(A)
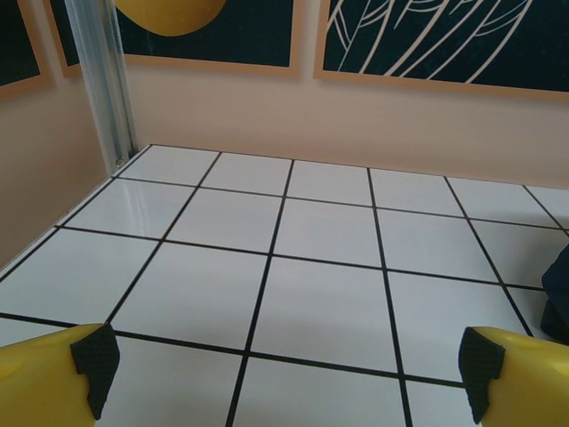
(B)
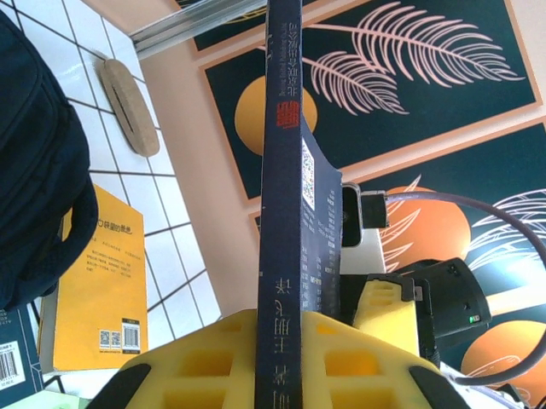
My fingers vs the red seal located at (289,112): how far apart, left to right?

Just about 0.3 centimetres to the right.

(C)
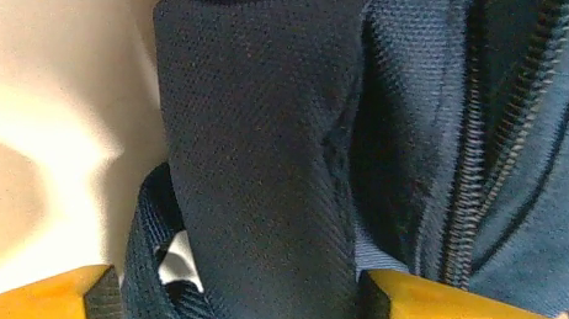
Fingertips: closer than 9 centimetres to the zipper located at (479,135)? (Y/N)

Y

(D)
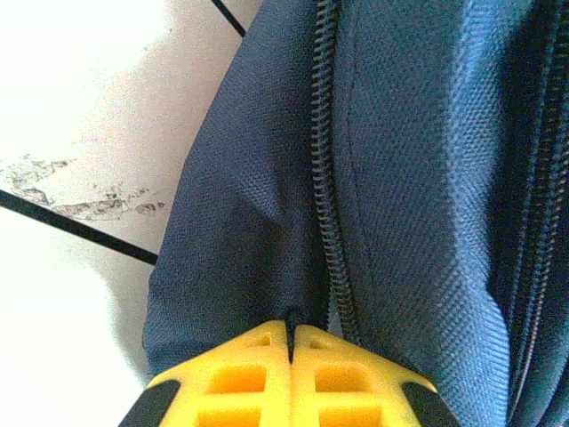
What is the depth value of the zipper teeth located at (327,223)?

9.0 centimetres.

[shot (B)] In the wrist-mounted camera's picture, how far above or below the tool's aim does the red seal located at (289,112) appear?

It's 5.6 centimetres up.

